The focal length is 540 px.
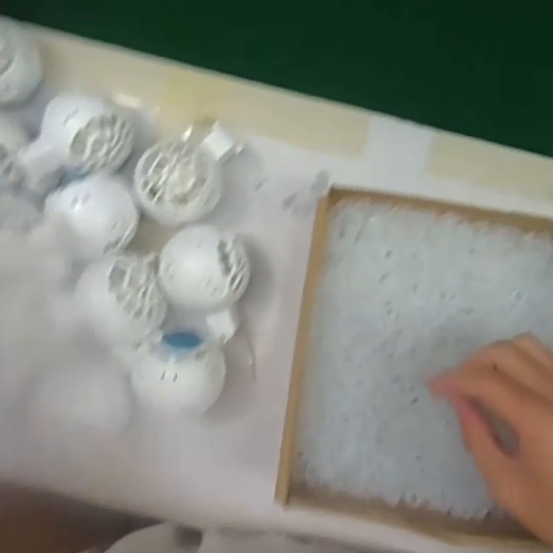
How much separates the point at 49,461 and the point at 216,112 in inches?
10.95

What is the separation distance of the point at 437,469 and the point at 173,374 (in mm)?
192

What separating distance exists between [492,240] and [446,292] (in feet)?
0.163

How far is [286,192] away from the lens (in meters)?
0.422

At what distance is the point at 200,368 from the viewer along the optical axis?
14.63 inches

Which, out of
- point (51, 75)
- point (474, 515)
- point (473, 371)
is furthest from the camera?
point (51, 75)

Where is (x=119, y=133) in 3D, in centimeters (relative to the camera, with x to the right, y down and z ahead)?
(-11.2, -10.5, 38.3)

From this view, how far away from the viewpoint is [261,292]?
420 mm

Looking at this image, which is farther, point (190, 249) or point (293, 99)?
point (293, 99)

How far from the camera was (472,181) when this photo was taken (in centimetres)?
42.1

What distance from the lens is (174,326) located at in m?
0.397

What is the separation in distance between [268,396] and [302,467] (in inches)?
2.24

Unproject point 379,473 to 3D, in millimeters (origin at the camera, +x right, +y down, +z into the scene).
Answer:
(72, 132, 379)

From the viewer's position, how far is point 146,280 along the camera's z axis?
0.374 metres

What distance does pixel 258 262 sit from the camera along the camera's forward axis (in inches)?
16.54

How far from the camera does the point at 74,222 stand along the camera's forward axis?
368 millimetres

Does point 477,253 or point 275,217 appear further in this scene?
point 275,217

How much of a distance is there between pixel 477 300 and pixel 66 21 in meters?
0.480

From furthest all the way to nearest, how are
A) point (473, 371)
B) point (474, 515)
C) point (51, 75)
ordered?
point (51, 75) → point (474, 515) → point (473, 371)

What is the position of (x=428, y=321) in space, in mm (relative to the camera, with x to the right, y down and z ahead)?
(110, 31, 386)

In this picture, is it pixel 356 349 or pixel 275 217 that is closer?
pixel 356 349

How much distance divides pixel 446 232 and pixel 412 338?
81mm

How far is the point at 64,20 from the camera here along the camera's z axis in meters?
0.534
